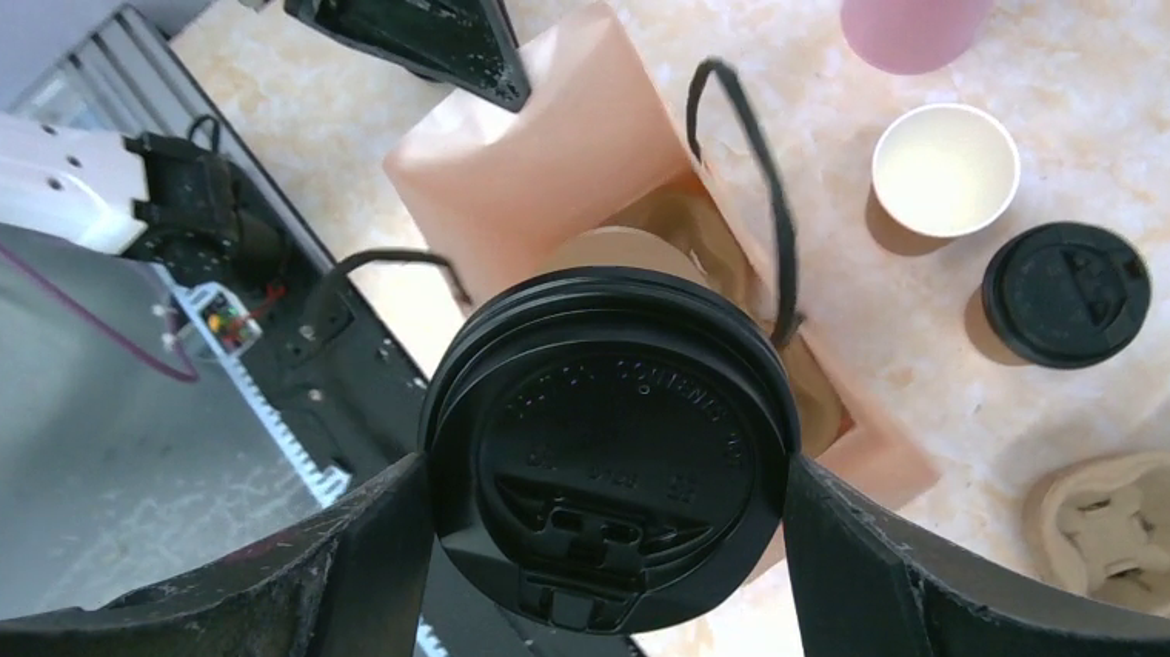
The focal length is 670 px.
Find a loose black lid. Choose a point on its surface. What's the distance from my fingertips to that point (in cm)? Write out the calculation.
Where the fingertips would meet: at (612, 466), depth: about 14.9 cm
Loose black lid: at (1066, 293), depth: about 38.8 cm
Ahead = object depth - fingertip depth = 38.8 - 14.9 = 23.9 cm
Right of the fingertips: about 26.0 cm
Down from the fingertips: about -6.8 cm
Total distance = sqrt(ahead^2 + right^2 + down^2) = sqrt(23.9^2 + 26.0^2 + (-6.8)^2) = 36.0 cm
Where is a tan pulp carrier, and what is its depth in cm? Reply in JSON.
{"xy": [1163, 523], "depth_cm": 41.5}
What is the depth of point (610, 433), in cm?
13.3
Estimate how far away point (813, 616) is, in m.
0.121
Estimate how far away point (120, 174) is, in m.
0.419
